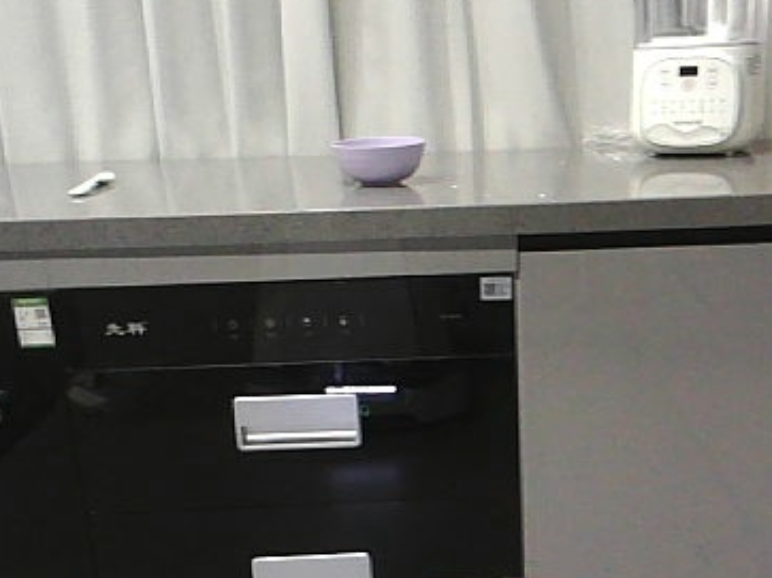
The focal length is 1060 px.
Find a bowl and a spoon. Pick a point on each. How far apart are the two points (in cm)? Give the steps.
Bowl: at (380, 156), depth ≈ 142.4 cm
Spoon: at (92, 182), depth ≈ 153.9 cm
Difference across the image ≈ 42.7 cm
Depth difference = 153.9 - 142.4 = 11.5 cm
Straight-line distance = √(difference across the image² + depth difference²) = √(42.7² + 11.5²) = 44.2 cm
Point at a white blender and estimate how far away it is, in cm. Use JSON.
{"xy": [698, 35], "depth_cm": 163.6}
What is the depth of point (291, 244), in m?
1.309
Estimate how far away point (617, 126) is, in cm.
189.1
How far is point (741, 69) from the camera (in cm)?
158.4
